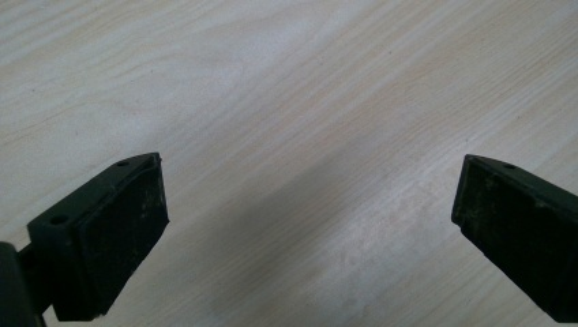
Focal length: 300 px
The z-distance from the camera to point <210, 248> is 0.134 m.
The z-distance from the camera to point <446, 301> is 0.145 m.
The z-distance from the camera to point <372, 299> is 0.141 m.
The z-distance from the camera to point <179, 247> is 0.133 m.
